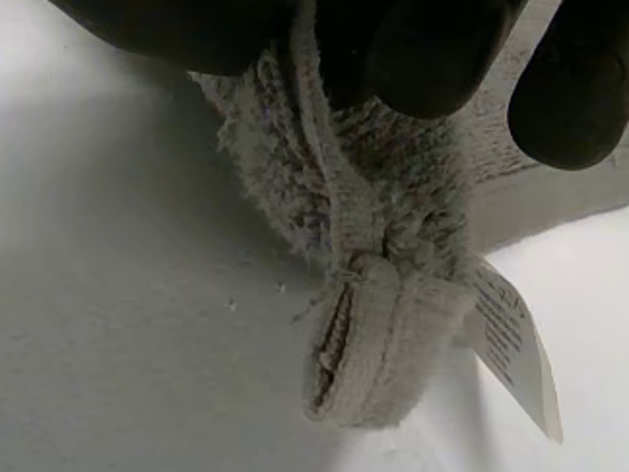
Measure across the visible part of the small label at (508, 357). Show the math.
Physical size ≈ 1.3 cm
Edges: (488, 367), (541, 341)
Size in the image = √((541 − 488)² + (367 − 341)²) = 59 px
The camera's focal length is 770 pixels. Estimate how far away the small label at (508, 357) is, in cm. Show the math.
Depth = focal length × physical size ÷ size in the image = 770 × 1.3 ÷ 59 = 17.0 cm
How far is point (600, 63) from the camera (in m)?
0.111
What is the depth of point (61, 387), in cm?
11.8
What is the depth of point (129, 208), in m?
0.146
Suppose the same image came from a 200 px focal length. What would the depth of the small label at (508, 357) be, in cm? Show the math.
Depth = focal length × physical size ÷ size in the image = 200 × 1.3 ÷ 59 = 4.4 cm
